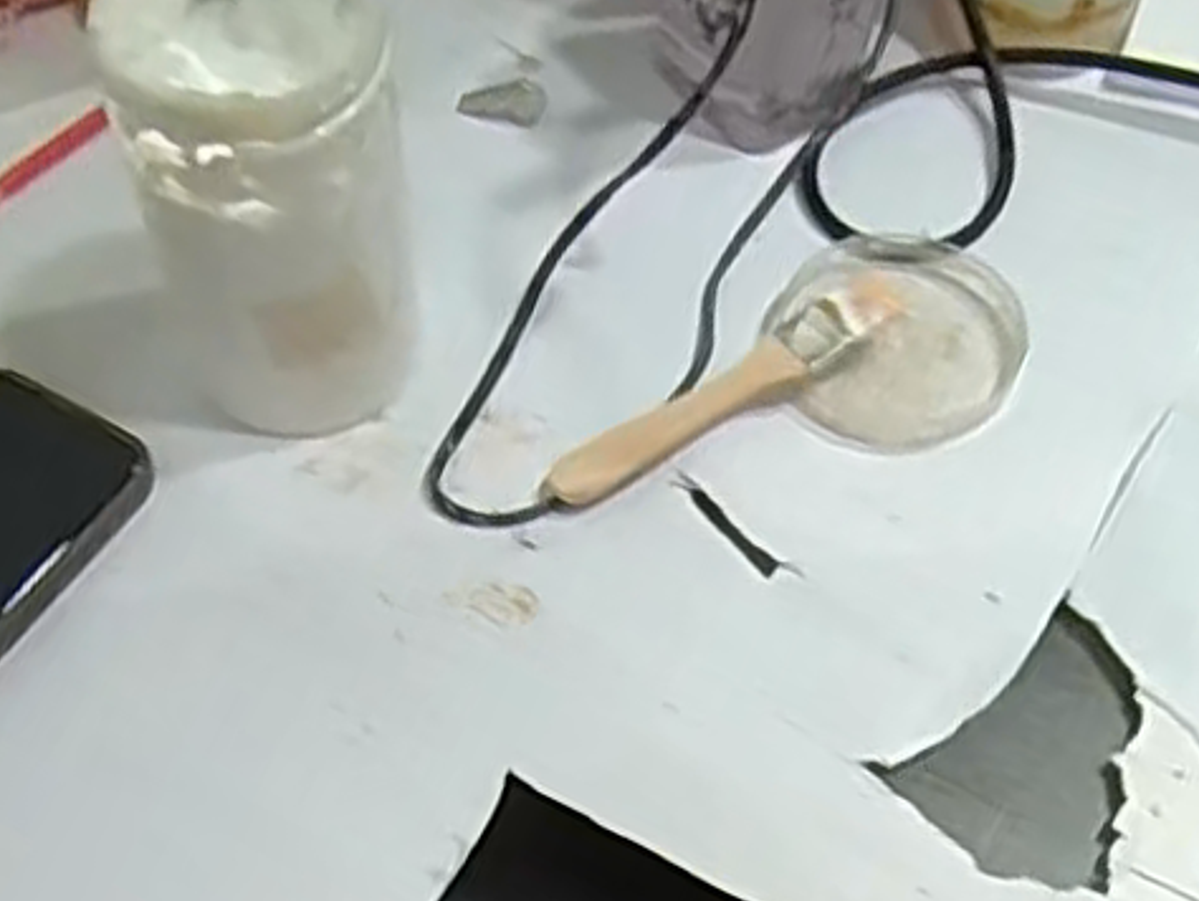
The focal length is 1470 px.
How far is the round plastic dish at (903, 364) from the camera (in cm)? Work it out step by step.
Edges: (761, 331), (1029, 331)
Physical span parallel to the image plane: about 9.5 cm
Span in the image = 1029 - 761 = 268 px
Depth = focal length * physical span / span in the image = 1470 * 9.5 / 268 = 52.1 cm
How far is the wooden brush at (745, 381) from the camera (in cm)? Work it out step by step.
Edges: (541, 509), (889, 286)
Physical span parallel to the image plane: about 14.0 cm
Span in the image = sqrt((889 - 541)^2 + (509 - 286)^2) = 413 px
Depth = focal length * physical span / span in the image = 1470 * 14.0 / 413 = 49.8 cm
